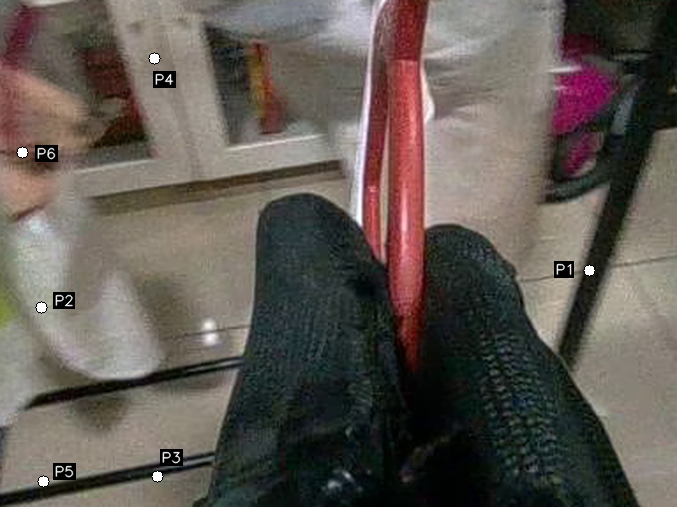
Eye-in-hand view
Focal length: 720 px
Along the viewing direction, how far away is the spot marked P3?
The depth is 919 mm.
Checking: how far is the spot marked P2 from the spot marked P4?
509 mm or so.
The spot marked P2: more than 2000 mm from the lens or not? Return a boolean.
False
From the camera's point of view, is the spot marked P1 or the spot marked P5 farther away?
My answer is the spot marked P5.
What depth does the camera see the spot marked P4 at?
Estimated at 1059 mm.
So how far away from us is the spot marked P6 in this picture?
Close to 469 mm.
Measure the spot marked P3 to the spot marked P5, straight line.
Close to 155 mm.
